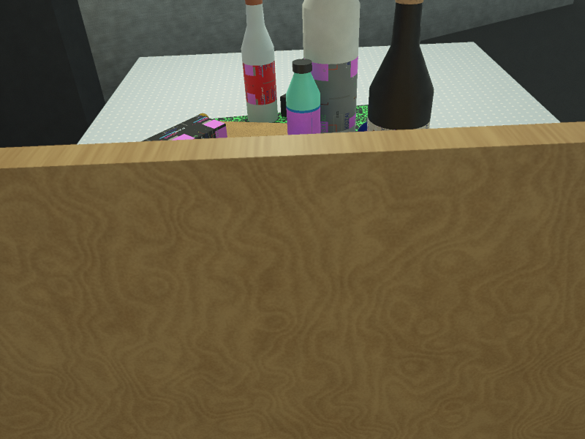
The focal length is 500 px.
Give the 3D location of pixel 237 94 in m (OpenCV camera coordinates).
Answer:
(-0.122, -0.277, 1.106)

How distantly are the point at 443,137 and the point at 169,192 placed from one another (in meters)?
0.125

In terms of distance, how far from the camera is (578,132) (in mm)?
222

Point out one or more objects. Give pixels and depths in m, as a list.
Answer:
- bottle (303, 100): 0.763 m

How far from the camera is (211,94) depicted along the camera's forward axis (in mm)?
1111

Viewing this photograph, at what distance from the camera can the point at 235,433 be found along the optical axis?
0.335 meters

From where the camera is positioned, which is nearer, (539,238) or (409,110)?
(539,238)

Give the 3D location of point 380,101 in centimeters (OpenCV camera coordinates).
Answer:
(10.2, -13.7, 58.0)

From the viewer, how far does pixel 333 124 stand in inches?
32.74

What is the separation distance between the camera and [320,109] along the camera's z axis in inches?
32.30

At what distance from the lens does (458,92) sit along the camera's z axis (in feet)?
3.489

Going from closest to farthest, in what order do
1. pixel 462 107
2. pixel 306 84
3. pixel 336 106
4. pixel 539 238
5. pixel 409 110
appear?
pixel 539 238 < pixel 409 110 < pixel 306 84 < pixel 336 106 < pixel 462 107

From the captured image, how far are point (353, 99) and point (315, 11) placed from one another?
15.7 cm

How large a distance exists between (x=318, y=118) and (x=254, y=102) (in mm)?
200

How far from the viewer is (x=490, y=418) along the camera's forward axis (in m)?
0.332

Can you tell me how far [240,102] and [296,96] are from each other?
1.078ft

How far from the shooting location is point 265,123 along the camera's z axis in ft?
3.039

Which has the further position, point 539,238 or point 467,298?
point 467,298
